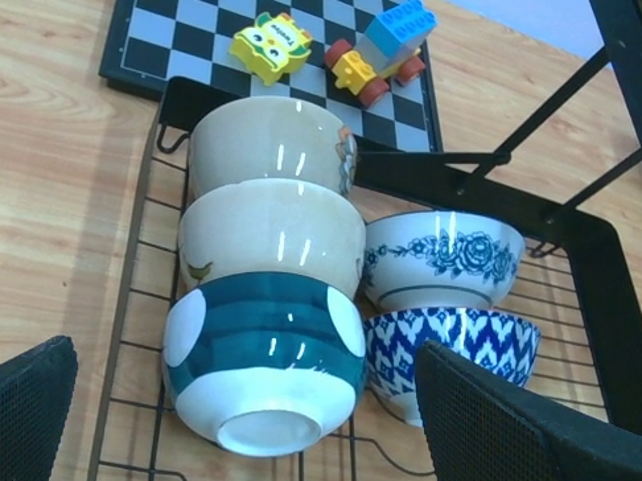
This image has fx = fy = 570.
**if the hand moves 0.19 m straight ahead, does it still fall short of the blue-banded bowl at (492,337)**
No

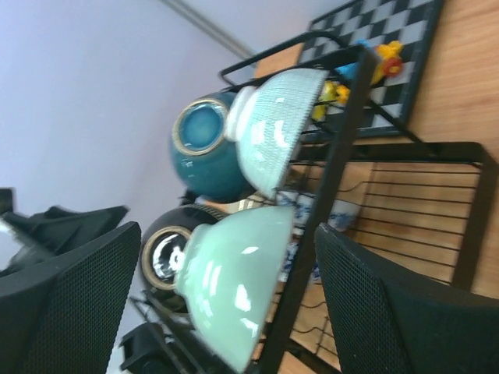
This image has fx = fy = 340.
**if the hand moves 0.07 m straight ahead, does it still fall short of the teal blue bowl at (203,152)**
Yes

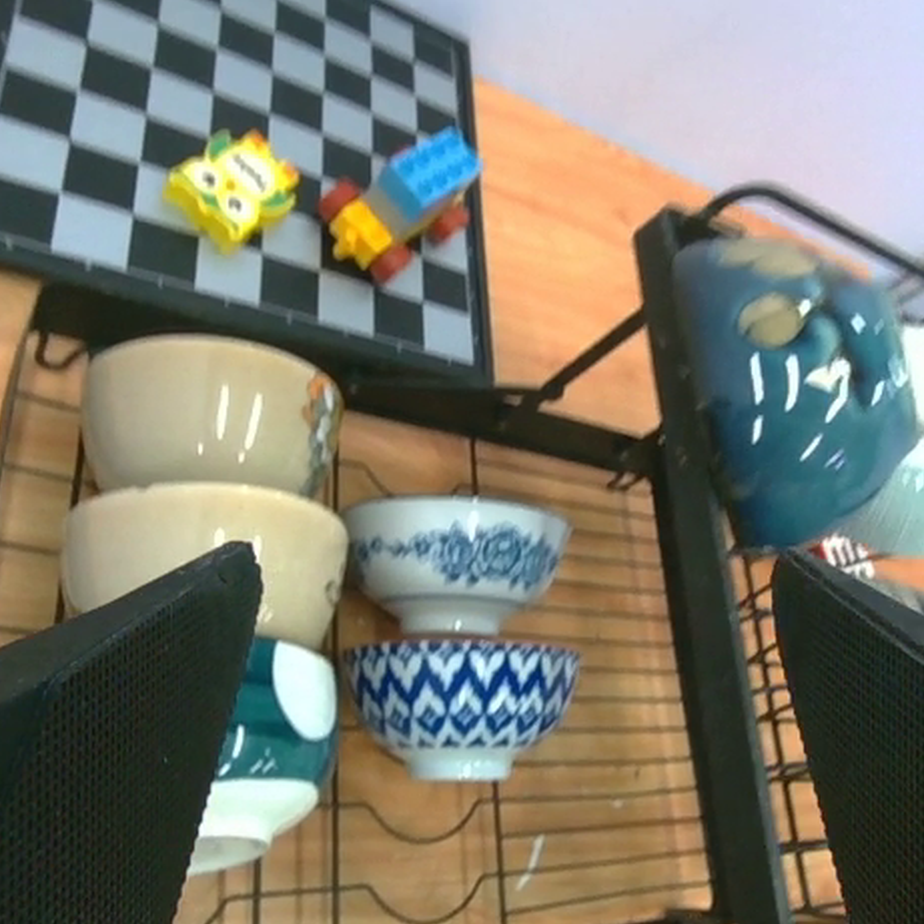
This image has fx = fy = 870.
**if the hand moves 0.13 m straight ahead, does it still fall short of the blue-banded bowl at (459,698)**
No

